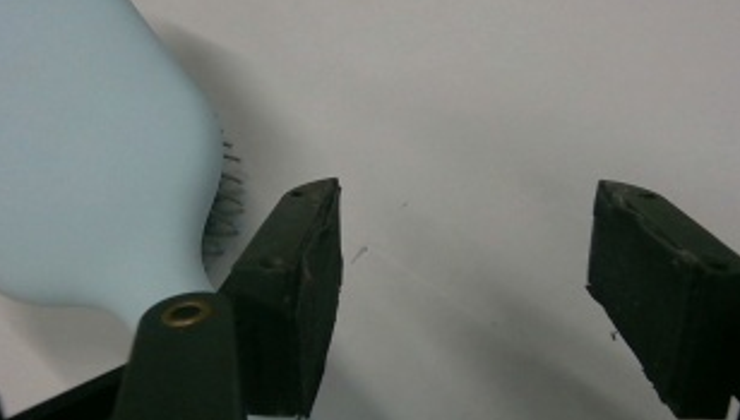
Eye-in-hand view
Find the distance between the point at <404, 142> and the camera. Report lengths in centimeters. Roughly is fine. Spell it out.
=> sixteen centimetres
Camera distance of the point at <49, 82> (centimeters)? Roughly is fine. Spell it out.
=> fifteen centimetres
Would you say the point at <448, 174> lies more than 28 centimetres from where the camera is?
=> no
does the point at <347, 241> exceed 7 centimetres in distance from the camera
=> yes
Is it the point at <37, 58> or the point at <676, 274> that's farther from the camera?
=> the point at <37, 58>
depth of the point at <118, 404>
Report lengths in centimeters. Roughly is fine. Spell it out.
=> six centimetres
